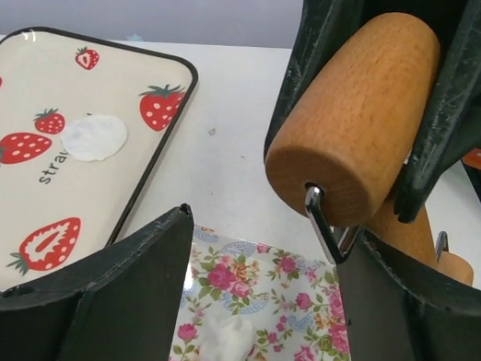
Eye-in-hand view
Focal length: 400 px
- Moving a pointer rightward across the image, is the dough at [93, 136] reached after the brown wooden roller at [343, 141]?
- No
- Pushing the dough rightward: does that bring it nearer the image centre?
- Yes
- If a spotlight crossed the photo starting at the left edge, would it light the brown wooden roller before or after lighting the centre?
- After
